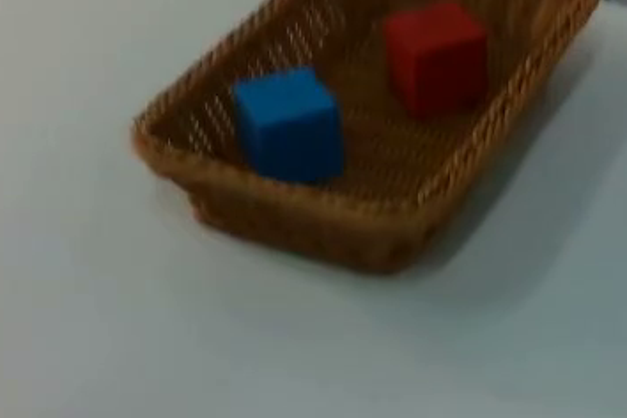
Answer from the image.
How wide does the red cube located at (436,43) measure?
6.0 cm
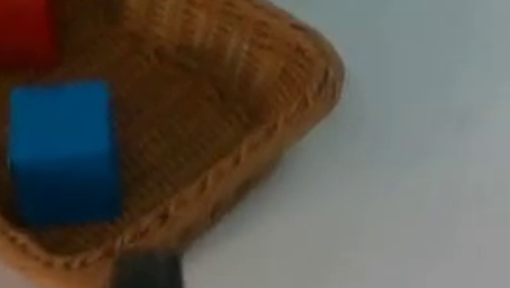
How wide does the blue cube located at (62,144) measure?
4.9 cm
